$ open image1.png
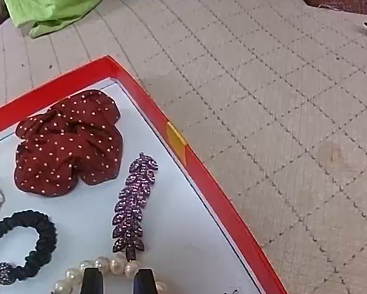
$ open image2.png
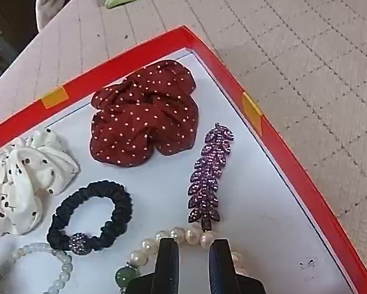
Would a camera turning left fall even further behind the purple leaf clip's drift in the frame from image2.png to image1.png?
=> no
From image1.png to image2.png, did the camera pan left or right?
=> left
